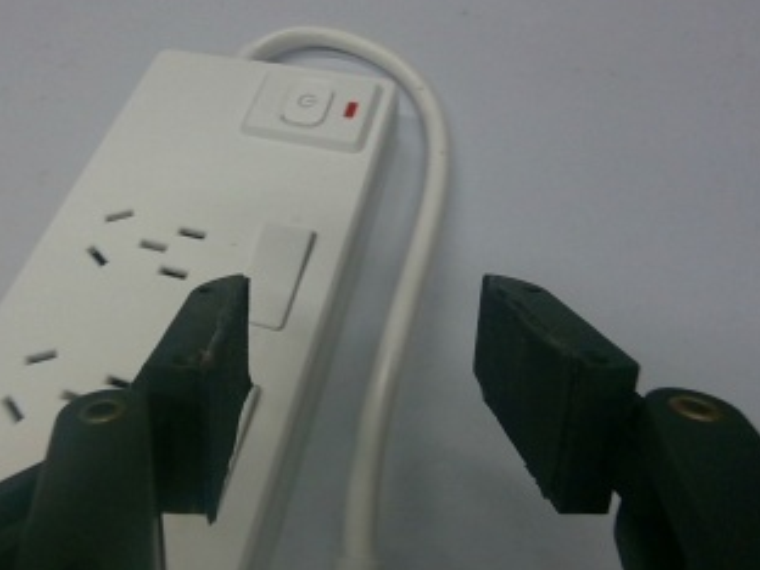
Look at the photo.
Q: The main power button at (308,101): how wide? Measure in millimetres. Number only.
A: 13
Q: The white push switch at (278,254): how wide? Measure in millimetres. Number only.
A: 14
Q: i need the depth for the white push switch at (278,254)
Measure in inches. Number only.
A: 5.5
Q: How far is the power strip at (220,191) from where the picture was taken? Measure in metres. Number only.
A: 0.152
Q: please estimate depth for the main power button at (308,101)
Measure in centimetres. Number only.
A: 16.2
